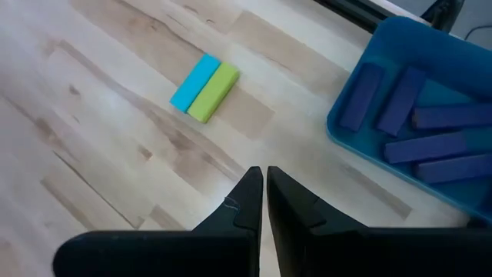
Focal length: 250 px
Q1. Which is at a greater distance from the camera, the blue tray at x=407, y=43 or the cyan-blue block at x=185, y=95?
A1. The cyan-blue block.

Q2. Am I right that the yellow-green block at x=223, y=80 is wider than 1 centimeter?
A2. Yes.

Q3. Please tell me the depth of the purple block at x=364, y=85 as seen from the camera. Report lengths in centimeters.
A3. 27.2 centimeters.

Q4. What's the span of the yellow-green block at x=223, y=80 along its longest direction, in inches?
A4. 3.0 inches.

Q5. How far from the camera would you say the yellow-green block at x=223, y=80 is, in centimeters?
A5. 29.8 centimeters.

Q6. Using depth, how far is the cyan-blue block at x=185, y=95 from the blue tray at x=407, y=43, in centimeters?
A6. 24.3 centimeters.

